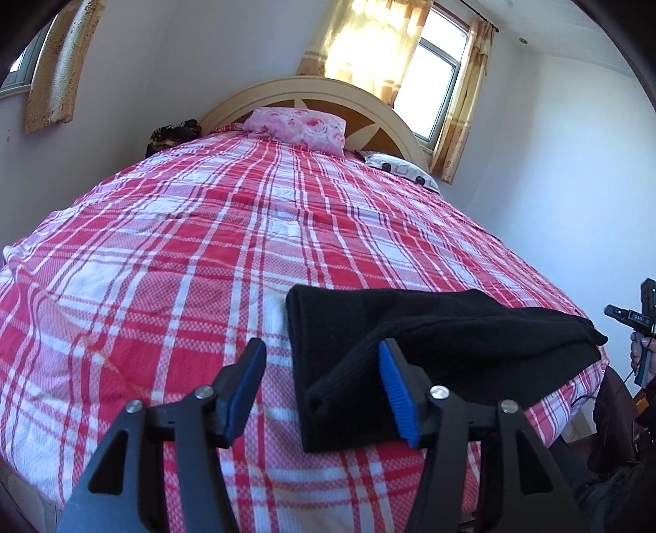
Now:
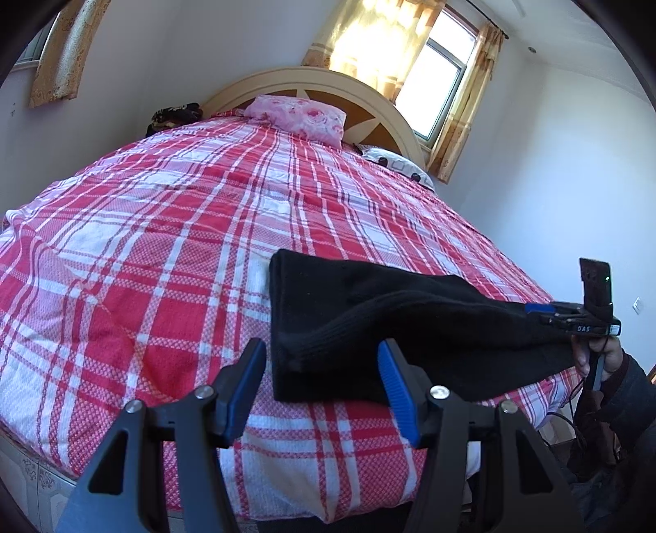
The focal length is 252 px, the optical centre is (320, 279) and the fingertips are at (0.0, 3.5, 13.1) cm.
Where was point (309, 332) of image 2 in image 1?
[331, 369]
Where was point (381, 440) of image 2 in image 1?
[414, 478]
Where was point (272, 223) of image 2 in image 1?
[283, 249]
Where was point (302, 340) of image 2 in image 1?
[324, 379]
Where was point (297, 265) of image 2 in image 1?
[317, 303]
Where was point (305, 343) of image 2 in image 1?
[327, 381]
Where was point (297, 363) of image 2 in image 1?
[323, 408]
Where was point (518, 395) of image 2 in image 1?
[541, 406]
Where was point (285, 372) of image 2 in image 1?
[312, 421]
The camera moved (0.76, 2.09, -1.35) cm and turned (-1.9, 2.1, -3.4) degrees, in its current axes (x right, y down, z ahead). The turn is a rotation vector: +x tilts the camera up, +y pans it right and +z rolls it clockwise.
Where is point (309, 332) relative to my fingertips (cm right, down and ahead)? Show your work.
Same point in image 1: (331, 369)
Lens distortion: too large to triangulate
Depth by eye ≈ 15.8 cm
Right of the camera = (x - centre x) * depth / focal length = (309 - 320) * 15.8 / 252 = -0.7 cm
Down from the camera = (y - centre y) * depth / focal length = (332 - 279) * 15.8 / 252 = 3.3 cm
Offset = (right, down, depth) - fingertips = (-0.7, 3.3, 15.8) - (0.0, 3.5, 13.1) = (-0.7, -0.2, 2.7) cm
Between the fingers? no
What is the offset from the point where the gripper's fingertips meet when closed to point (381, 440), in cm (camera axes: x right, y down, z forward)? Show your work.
Same point in image 1: (414, 478)
Lens distortion: too large to triangulate
Depth by eye ≈ 12.9 cm
Right of the camera ≈ 3.8 cm
Down from the camera ≈ 9.9 cm
Offset = (right, down, depth) - fingertips = (3.8, 9.9, 12.9) - (0.0, 3.5, 13.1) = (3.8, 6.4, -0.2) cm
Between the fingers? no
